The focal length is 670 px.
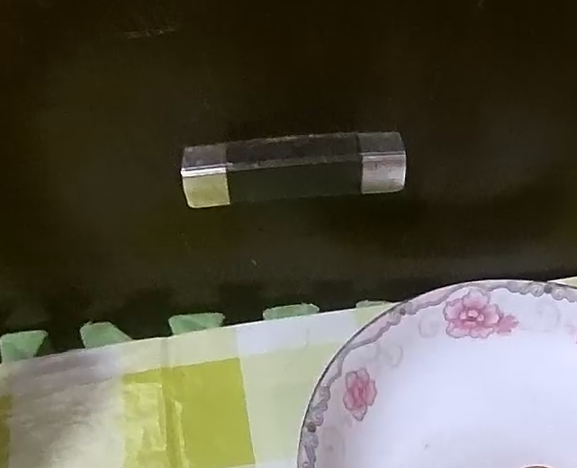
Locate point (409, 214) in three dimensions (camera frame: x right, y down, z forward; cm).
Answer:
(5.4, -0.9, 30.5)

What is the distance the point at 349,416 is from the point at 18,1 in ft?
0.679

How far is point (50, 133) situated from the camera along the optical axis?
0.269m

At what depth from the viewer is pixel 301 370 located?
11.68 inches

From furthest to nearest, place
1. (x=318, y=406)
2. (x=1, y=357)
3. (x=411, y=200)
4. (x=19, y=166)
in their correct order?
(x=1, y=357), (x=411, y=200), (x=19, y=166), (x=318, y=406)

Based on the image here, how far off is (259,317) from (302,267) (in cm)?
3.5

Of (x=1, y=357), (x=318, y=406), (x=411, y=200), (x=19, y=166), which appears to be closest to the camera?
(x=318, y=406)

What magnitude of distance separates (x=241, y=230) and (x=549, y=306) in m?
0.141

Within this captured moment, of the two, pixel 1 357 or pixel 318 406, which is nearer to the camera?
pixel 318 406

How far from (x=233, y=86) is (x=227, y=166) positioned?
0.032m

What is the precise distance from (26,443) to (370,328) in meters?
0.160

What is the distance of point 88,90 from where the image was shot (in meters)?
0.260

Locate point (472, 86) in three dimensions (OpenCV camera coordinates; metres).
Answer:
(0.073, -0.063, 0.269)

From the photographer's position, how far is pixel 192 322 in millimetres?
323

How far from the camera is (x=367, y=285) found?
1.073 ft

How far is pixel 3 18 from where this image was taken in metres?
0.238

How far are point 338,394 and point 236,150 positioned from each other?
10.6 cm

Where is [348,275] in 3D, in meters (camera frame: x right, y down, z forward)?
(0.029, 0.020, 0.323)

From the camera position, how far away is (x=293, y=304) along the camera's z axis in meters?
0.330

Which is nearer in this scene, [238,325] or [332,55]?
[332,55]

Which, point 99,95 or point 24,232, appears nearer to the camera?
point 99,95

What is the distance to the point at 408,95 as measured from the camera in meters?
0.271

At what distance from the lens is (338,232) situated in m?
0.308
